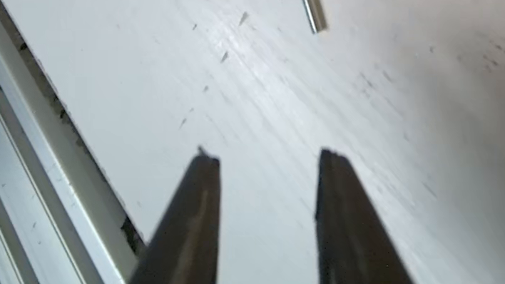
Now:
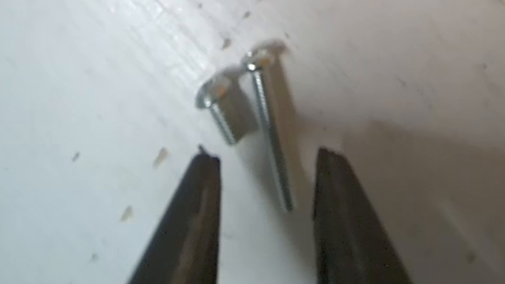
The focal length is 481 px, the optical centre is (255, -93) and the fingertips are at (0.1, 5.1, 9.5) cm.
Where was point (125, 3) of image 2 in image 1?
out of view
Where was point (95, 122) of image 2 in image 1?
[205, 3]
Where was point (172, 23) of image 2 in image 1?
out of view
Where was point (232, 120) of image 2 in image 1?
out of view
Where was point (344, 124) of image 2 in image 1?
out of view
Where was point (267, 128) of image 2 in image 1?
out of view
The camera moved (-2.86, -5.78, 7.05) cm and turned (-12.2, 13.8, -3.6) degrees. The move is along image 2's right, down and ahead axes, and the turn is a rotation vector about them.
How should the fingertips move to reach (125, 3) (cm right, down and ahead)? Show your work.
In image 1: out of view, so can't triangulate
Estimated depth: about 11.9 cm
Right of the camera: about -3.2 cm
Down from the camera: about 2.2 cm
Offset = (right, down, depth) - fingertips = (-3.2, 2.2, 11.9) - (0.1, 5.1, 9.5) = (-3.3, -2.9, 2.4) cm
Is that point where the fingertips would close? no
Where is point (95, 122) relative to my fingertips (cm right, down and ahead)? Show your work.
In image 1: (205, 3)
Lens distortion: small
Corrected for the turn = (205, 3) rotated by (12.2, -13.8, 3.6) degrees = (81, -106)
Disparity in y = -106 - 122 = -228 px
Pixels from centre = -106 - (-93) = -13 px
Depth = (focal length * move down - pixels from centre * move ahead) / disparity = (481 * (-5.78) - (-13) * 7.05) / (-228) = (-2780.18 - (-91.65)) / (-228) = -2688.53 / (-228) = 11.8 cm
Right of the camera: about -3.9 cm
Down from the camera: about 4.9 cm
Offset = (right, down, depth) - fingertips = (-3.9, 4.9, 11.8) - (0.1, 5.1, 9.5) = (-4.0, -0.2, 2.3) cm
Is that point where the fingertips would close? no
